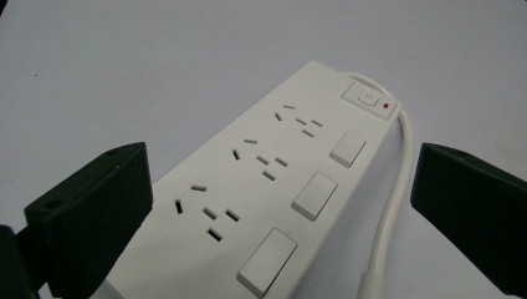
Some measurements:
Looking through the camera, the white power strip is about 13.6 cm away.
